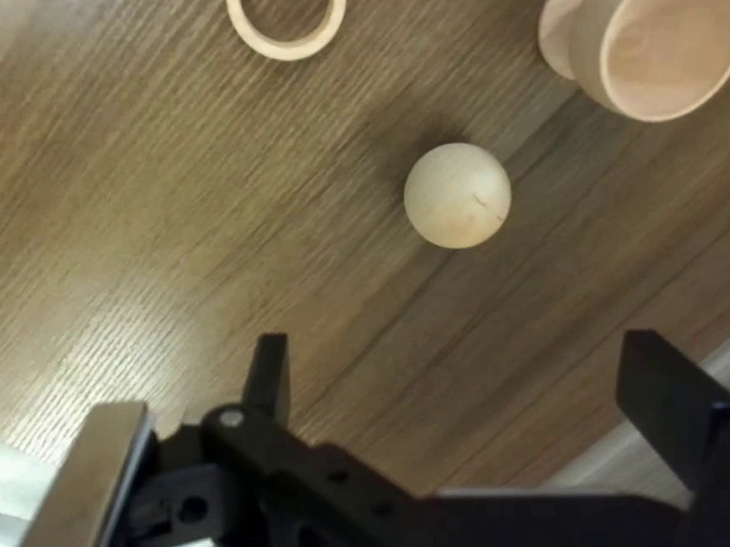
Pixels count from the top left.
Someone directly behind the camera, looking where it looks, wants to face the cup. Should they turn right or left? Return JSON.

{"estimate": "right"}

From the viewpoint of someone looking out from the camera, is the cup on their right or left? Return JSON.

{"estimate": "right"}

